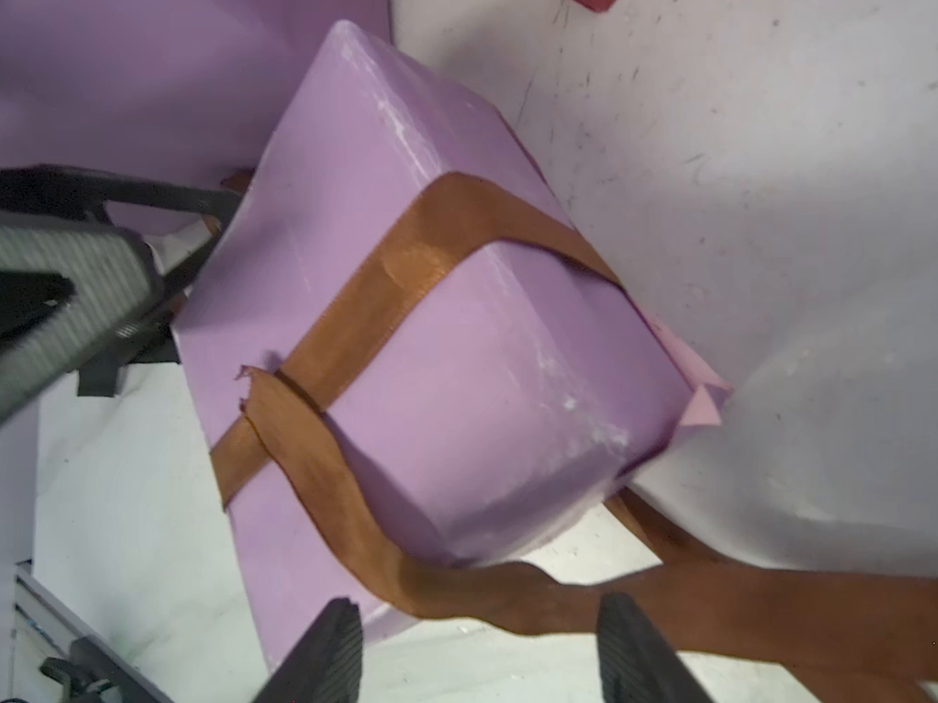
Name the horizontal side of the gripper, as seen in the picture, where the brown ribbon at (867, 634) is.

right

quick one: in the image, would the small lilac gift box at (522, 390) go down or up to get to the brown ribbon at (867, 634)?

down

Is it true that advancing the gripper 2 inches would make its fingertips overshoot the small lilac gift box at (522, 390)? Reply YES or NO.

YES

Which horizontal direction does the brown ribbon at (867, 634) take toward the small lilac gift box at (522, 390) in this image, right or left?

left

